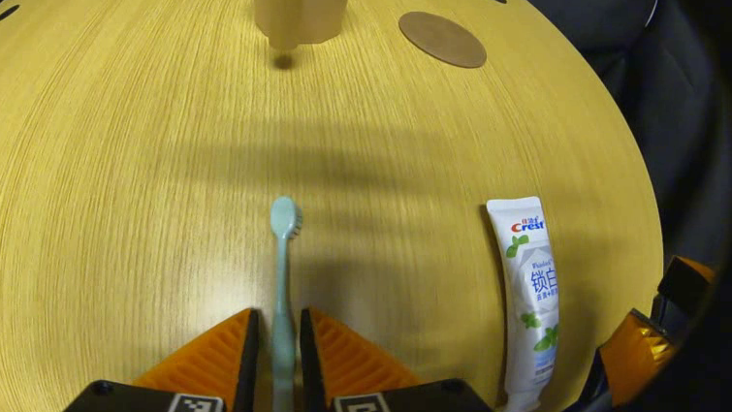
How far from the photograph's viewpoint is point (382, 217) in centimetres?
17.2

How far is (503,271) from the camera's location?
0.181m

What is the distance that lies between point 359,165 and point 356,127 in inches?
1.20

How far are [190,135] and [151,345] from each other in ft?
0.454

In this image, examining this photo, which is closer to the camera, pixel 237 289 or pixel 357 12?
pixel 237 289

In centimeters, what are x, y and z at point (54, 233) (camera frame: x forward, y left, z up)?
(11.0, 17.5, -2.2)

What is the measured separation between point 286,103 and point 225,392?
0.593 feet

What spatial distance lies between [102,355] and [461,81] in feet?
1.095

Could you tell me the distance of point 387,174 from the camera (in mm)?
183

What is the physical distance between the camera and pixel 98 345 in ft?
0.329

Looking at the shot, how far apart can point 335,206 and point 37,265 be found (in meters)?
0.186

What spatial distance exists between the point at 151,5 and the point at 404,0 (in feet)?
0.918

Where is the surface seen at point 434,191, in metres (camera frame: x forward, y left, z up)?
(0.188, -0.043, 0.010)

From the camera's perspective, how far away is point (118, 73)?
15.8cm

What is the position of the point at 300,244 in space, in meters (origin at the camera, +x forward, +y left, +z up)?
(0.154, 0.033, -0.023)

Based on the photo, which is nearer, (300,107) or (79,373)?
(79,373)

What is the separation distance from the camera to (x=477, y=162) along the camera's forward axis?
0.207m

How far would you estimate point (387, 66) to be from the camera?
222 mm

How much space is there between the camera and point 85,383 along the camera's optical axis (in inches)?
3.44

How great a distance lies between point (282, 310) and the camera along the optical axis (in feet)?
0.445
